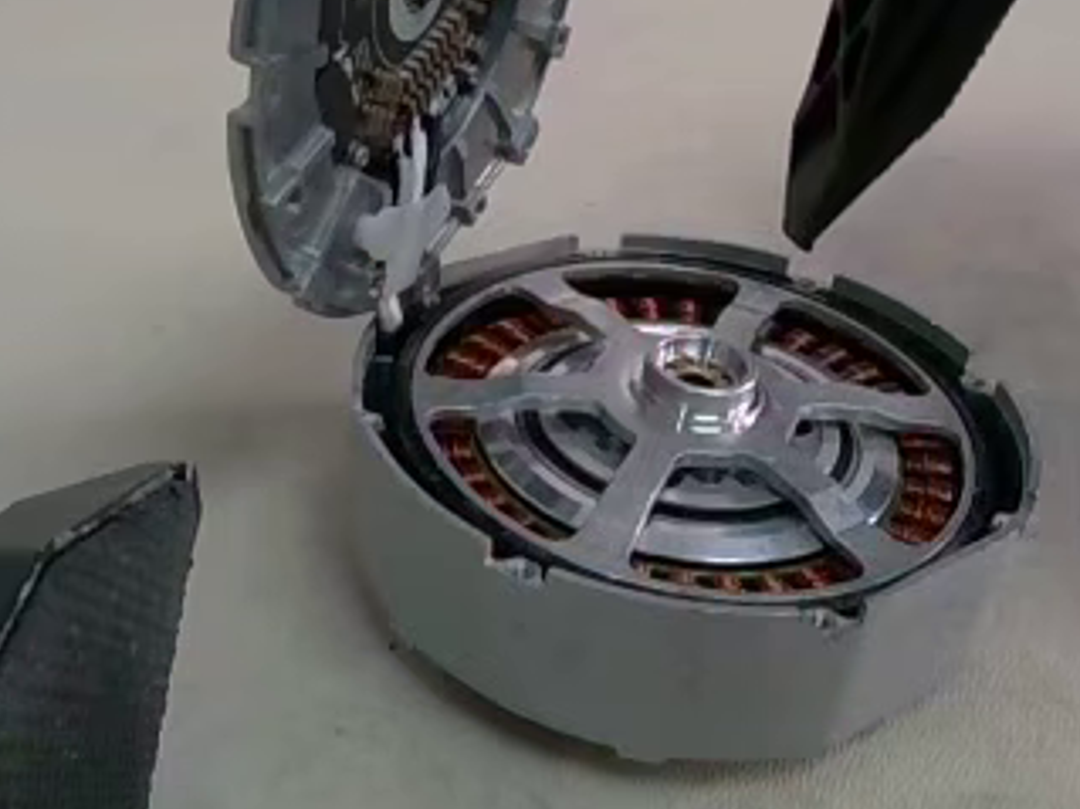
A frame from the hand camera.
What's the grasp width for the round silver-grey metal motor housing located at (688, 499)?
~8.0 cm

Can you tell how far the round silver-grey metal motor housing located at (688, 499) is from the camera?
~15.7 cm

